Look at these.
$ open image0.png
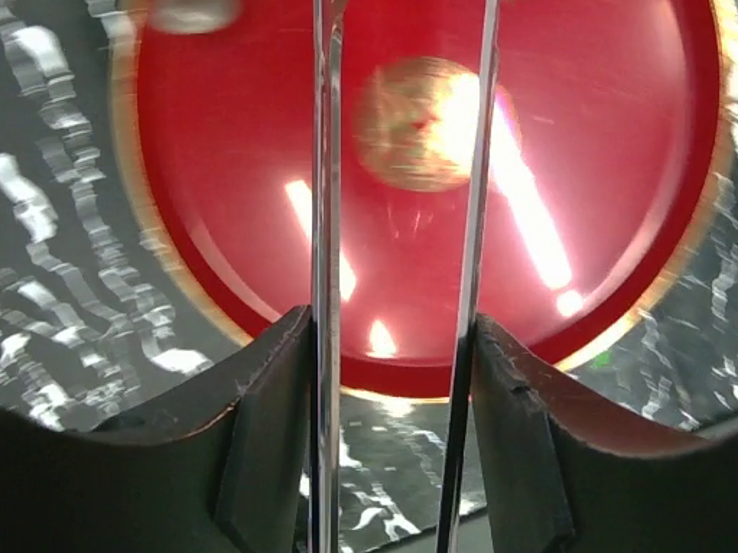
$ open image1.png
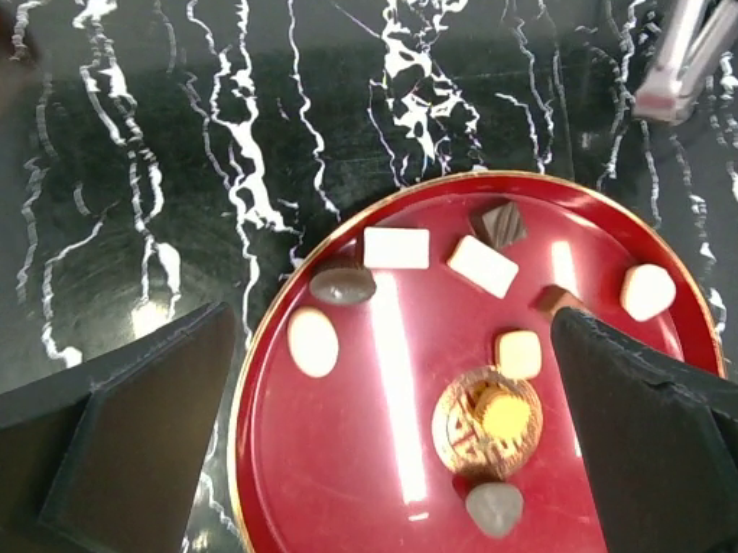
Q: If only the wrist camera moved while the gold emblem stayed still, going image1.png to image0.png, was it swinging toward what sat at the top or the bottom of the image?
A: the bottom
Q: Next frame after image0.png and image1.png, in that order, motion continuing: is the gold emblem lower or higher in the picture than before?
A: lower
